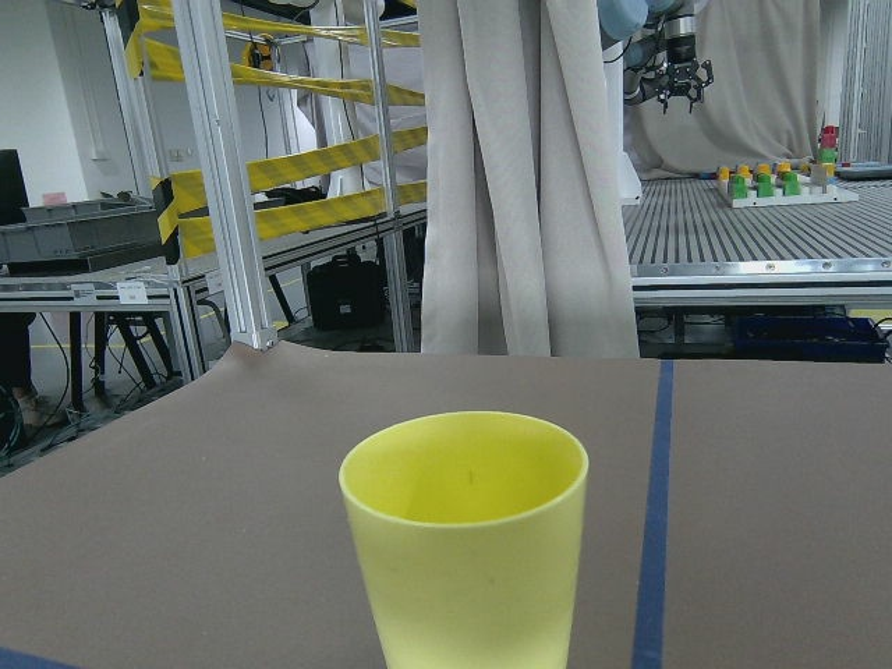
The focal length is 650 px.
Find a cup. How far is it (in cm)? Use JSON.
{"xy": [466, 501], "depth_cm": 24.2}
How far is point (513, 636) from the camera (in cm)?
18.2
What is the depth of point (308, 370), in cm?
58.4
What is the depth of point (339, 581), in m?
0.290
